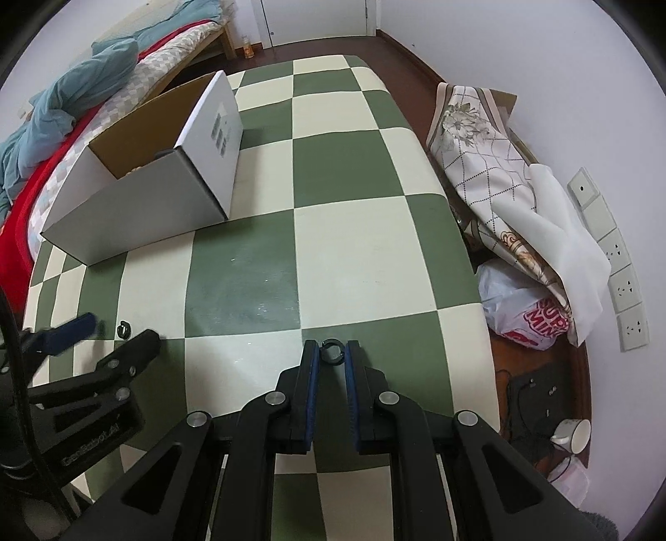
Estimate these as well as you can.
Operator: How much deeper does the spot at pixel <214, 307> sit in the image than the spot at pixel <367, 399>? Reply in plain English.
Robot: Along the optical axis, the spot at pixel <214, 307> is offset behind the spot at pixel <367, 399> by 7 cm.
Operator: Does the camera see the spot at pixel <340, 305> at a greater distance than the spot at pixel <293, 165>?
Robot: No
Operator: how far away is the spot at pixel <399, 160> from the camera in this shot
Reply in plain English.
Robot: The z-distance from the camera to the spot at pixel <399, 160> is 18 cm.
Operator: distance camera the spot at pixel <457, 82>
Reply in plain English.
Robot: The spot at pixel <457, 82> lies at roughly 77 cm from the camera.
